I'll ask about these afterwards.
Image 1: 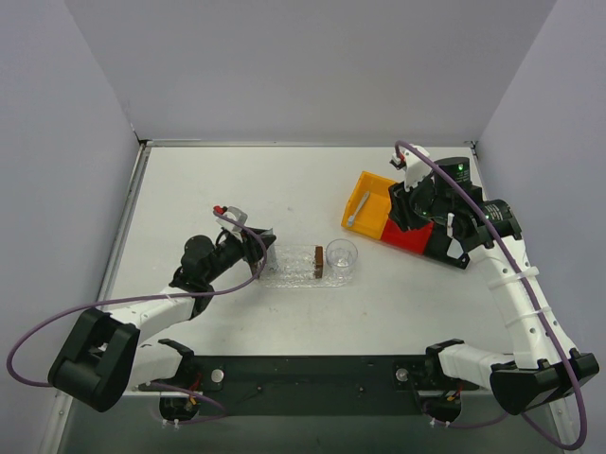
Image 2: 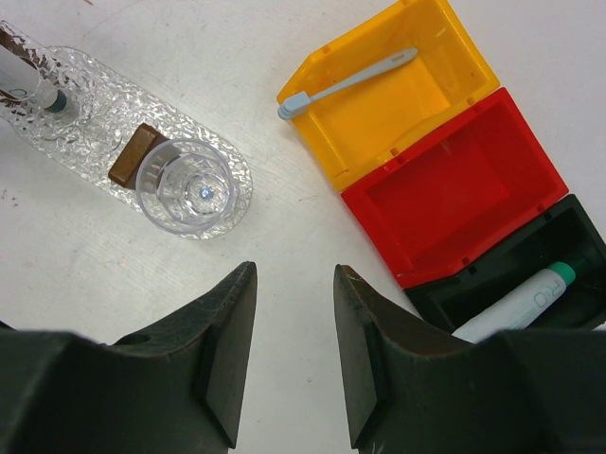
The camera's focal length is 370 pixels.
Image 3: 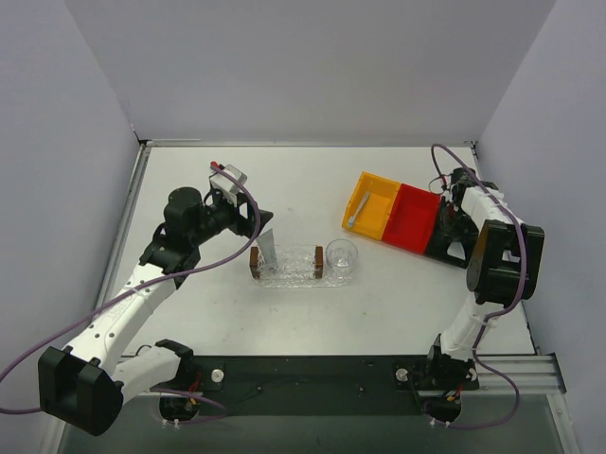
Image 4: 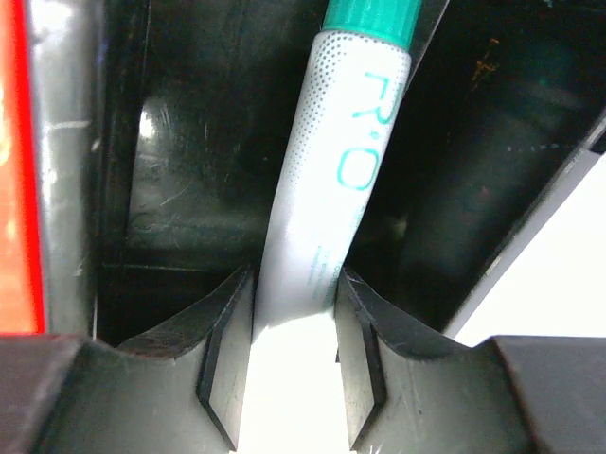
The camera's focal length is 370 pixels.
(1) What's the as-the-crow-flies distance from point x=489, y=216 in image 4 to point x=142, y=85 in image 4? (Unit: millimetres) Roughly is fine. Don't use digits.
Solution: one hundred twenty millimetres
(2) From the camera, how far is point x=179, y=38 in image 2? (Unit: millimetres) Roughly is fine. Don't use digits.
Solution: four hundred thirteen millimetres
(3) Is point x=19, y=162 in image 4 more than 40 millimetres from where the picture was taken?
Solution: yep
